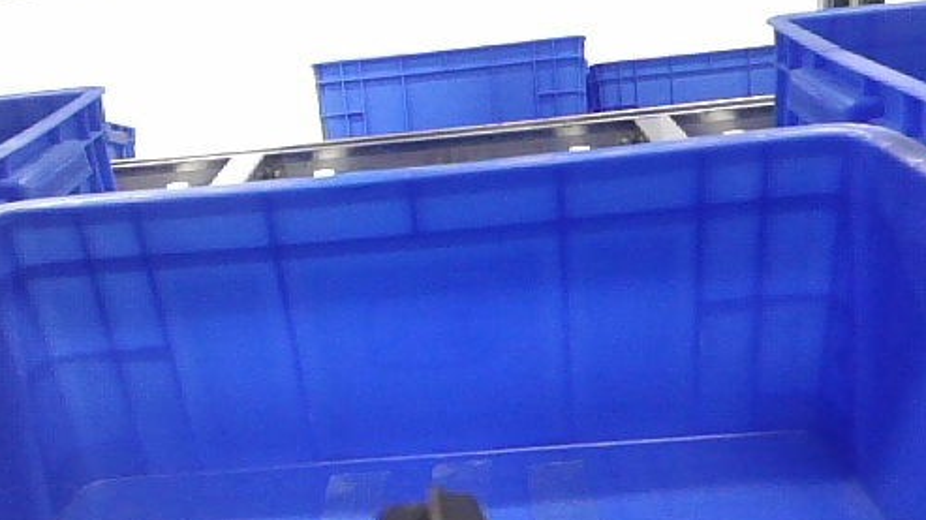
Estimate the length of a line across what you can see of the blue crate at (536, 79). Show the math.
Real size ≈ 42.8 cm
Edges: (319, 102), (585, 74)
Size in the image = √((585 − 319)² + (102 − 74)²) = 267 px
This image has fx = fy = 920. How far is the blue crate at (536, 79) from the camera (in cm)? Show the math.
Distance = focal length × real size ÷ size in the image = 920 × 42.8 ÷ 267 = 147.5 cm
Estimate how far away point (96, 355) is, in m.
0.479
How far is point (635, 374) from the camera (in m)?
0.471
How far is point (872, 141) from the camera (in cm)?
40.3
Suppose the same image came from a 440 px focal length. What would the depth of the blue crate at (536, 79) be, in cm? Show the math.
Distance = focal length × real size ÷ size in the image = 440 × 42.8 ÷ 267 = 70.5 cm
